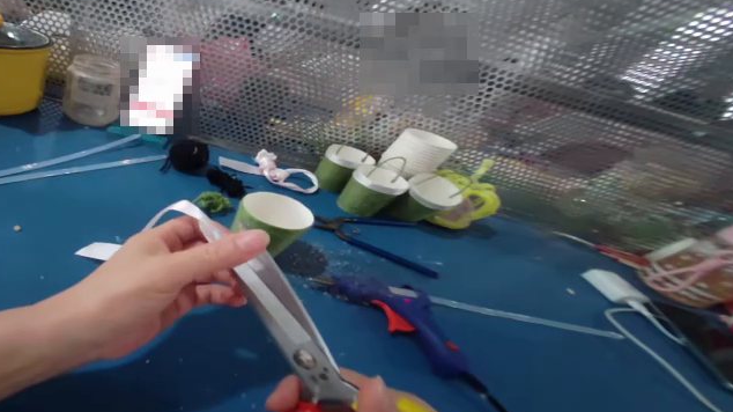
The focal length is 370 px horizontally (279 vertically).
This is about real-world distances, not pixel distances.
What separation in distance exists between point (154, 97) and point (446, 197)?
0.45m

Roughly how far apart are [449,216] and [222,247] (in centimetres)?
50.0

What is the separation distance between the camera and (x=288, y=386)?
0.663 ft

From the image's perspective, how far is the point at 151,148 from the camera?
45.3cm

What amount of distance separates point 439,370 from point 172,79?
0.52 m

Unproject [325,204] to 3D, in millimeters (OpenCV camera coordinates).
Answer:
(-58, -2, 553)

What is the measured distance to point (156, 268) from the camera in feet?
0.51

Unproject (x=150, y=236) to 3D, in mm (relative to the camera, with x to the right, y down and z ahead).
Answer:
(-116, 24, 183)

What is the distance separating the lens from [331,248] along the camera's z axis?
45.5 centimetres

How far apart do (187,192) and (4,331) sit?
31.8cm

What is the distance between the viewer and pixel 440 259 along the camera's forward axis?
55.8 centimetres

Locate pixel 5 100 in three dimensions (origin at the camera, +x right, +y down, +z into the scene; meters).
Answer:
(-0.422, -0.176, 0.314)

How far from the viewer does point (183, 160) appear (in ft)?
1.43

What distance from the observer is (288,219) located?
339 millimetres

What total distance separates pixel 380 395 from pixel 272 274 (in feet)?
0.26

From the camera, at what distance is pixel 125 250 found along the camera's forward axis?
167 mm

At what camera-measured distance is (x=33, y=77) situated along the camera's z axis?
0.33 m
